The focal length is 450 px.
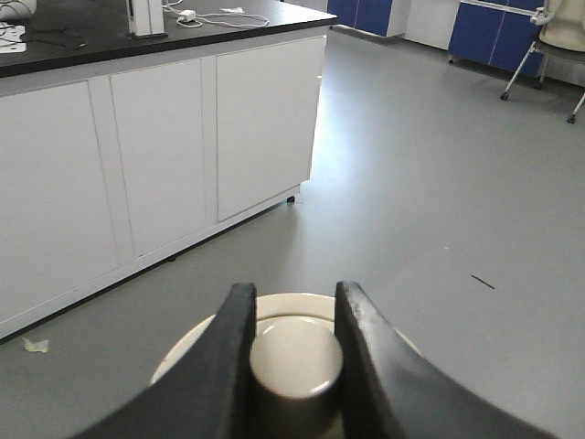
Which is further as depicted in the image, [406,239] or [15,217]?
[406,239]

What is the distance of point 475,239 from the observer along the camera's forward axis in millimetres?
1905

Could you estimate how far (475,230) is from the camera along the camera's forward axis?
1.957 metres

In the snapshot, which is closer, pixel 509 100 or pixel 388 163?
pixel 388 163

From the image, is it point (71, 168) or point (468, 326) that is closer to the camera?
point (71, 168)

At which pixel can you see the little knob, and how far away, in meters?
(295, 360), 0.095 meters

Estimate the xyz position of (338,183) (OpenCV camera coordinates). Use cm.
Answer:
(23.3, -10.3, 223.6)

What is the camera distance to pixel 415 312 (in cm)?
152.4

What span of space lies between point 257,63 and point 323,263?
0.759m

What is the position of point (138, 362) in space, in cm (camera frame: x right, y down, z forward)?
(-43.2, 44.8, 128.5)

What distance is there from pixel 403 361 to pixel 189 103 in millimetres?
1382

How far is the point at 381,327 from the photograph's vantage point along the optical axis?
3.63 inches

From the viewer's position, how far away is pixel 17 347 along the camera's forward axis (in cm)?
130.2

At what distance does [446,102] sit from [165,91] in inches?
100.50

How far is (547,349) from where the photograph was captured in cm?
142.7

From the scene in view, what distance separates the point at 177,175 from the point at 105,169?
25.2 centimetres

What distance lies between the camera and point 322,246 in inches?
70.60

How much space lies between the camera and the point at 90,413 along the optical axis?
114.9cm
